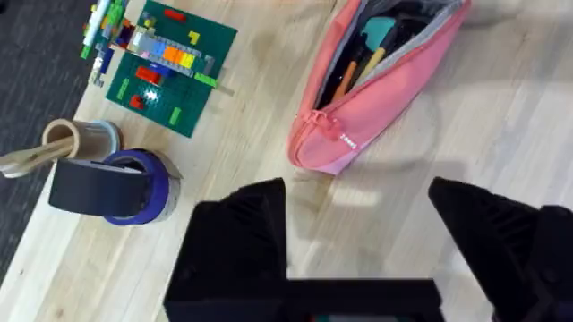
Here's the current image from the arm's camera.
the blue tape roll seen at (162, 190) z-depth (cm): 41
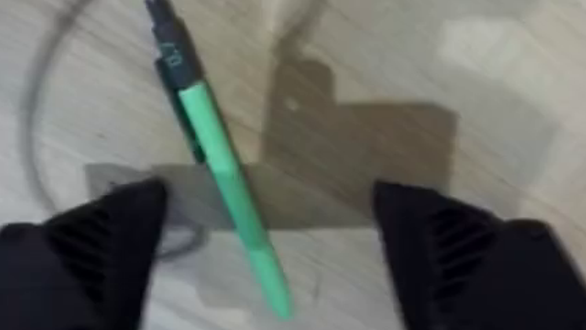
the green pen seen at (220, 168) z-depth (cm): 20
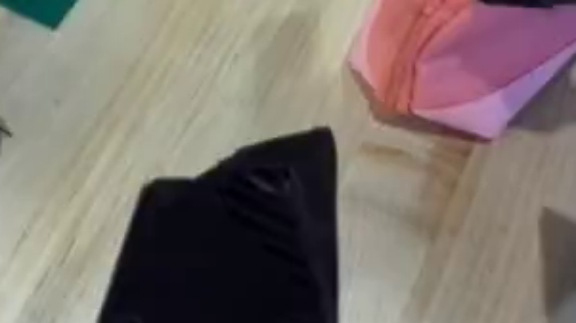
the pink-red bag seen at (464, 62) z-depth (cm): 27
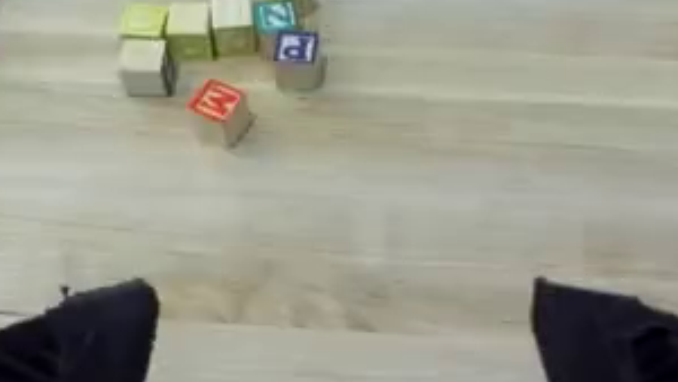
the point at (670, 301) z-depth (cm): 51
